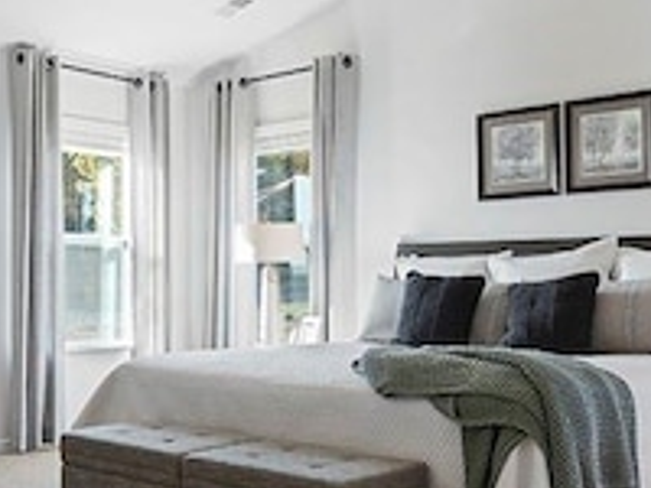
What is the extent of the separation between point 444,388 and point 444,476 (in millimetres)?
260

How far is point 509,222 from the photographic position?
216 inches

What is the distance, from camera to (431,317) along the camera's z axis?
470 centimetres

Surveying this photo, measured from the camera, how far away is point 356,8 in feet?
20.6

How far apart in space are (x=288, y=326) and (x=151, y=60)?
2.02 metres

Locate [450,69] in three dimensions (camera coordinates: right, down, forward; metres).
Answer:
(0.69, -0.97, 5.80)

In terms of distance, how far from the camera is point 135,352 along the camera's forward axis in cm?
678

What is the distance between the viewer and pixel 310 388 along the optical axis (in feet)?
10.9

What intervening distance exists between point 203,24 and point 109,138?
1.04 metres

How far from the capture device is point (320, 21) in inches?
254

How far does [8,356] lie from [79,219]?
3.67ft

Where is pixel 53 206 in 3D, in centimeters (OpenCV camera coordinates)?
(-170, -23, 610)

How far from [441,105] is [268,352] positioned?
224 cm

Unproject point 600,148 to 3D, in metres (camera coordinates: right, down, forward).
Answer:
(1.36, -0.47, 5.20)

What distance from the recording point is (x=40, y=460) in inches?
220

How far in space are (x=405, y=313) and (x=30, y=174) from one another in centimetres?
257

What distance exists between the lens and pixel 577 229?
208 inches

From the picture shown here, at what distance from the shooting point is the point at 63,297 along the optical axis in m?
6.25
